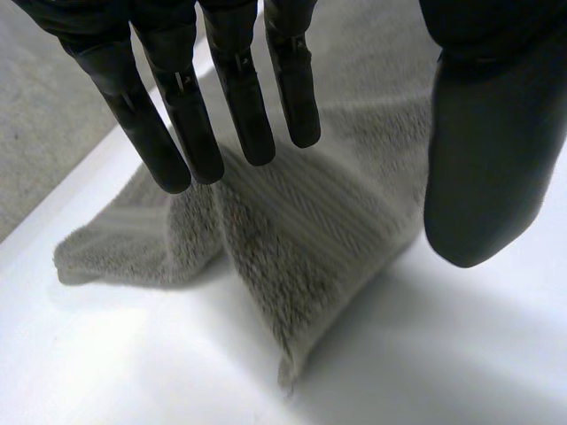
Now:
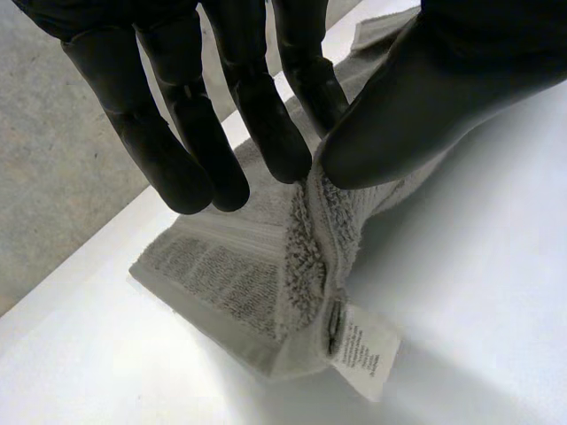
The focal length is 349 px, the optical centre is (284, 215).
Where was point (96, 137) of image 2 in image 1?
[13, 118]
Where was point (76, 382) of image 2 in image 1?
[5, 341]
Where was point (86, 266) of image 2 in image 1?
[19, 244]
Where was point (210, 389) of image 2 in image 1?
[108, 321]
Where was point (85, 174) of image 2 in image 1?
[8, 157]
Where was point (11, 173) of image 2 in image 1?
out of view
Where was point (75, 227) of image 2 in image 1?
[6, 210]
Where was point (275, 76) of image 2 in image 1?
[197, 44]
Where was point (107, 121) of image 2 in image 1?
[23, 101]
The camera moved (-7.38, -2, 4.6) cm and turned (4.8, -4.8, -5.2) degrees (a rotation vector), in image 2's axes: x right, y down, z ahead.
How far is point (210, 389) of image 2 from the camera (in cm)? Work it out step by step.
In image 1: (108, 321)
Lens distortion: small
Without the rotation = (108, 321) rotated by (-4.8, 4.8, 5.2) degrees = (129, 334)
Shift in x = 129 - 210 = -81 px
Pixels from centre = 129 - 284 = -155 px
Depth = (focal length × move right - pixels from centre × move ahead) / shift = (349 × (-7.38) - (-155) × 4.6) / (-81) = (-2575.62 - (-713)) / (-81) = -1862.62 / (-81) = 23.0 cm
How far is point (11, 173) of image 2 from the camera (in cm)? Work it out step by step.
In image 1: out of view, so can't triangulate
Depth by eye ≈ 54.0 cm
